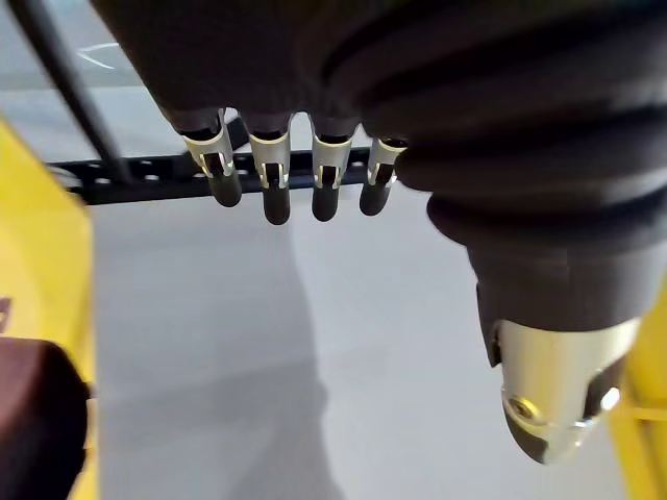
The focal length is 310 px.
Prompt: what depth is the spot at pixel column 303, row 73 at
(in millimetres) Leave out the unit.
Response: 63

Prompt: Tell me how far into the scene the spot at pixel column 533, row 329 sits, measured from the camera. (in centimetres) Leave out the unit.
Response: 9

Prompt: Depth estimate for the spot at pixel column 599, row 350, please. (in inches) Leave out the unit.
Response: 3

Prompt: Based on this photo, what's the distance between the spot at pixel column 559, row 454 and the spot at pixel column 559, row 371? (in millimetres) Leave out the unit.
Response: 46

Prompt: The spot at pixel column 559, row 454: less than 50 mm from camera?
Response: no

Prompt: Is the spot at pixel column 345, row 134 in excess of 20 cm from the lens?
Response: no

